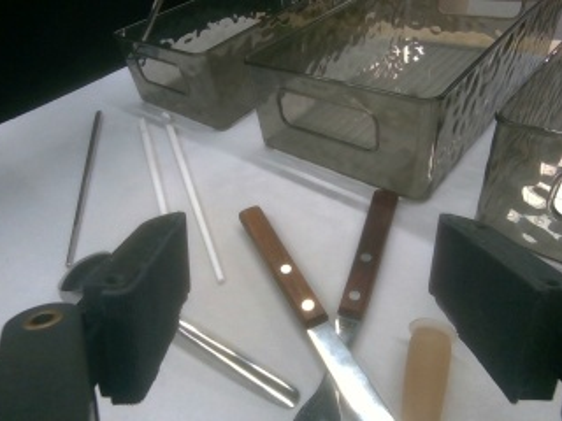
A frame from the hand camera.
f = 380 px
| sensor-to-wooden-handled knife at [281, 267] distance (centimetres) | 22.0 |
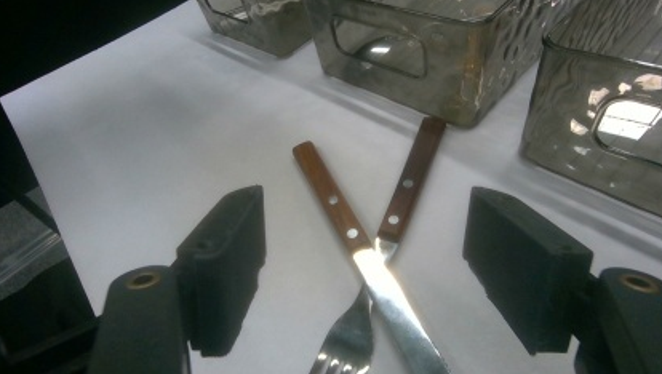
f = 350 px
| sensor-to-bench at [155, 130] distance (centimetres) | 31.7 |
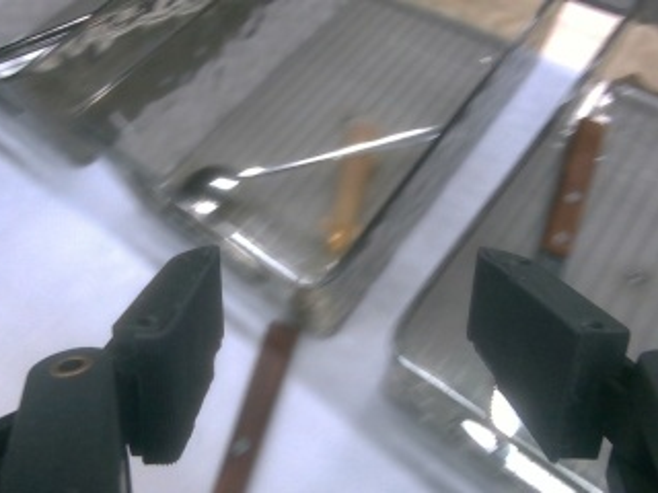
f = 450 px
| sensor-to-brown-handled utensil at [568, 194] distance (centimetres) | 26.0 |
